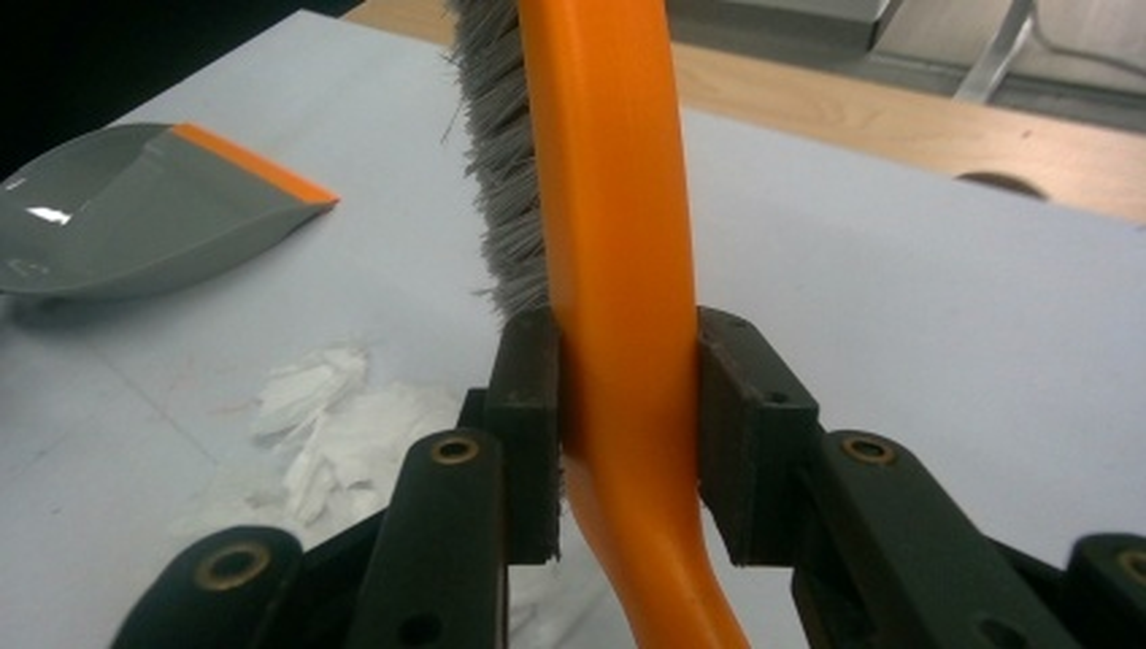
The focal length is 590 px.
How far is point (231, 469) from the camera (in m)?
0.238
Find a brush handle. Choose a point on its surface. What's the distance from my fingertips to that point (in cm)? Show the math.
Where the fingertips would meet: pixel (618, 358), depth: about 11.2 cm
Brush handle: pixel (614, 271), depth: about 8.9 cm
Forward = object depth - fingertip depth = 8.9 - 11.2 = -2.3 cm
Right of the fingertips: about -0.2 cm
Down from the fingertips: about -1.4 cm
Straight-line distance = sqrt(forward^2 + right^2 + down^2) = sqrt((-2.3)^2 + (-0.2)^2 + (-1.4)^2) = 2.7 cm
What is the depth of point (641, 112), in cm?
8.6
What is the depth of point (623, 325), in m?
0.089
